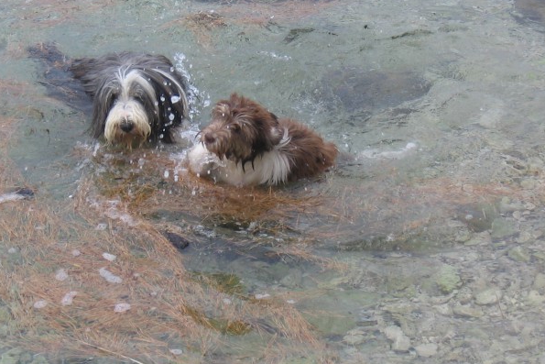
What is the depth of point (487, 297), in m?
5.250
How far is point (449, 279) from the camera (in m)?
5.430
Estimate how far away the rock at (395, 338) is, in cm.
495.3
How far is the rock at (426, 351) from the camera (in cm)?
484.8
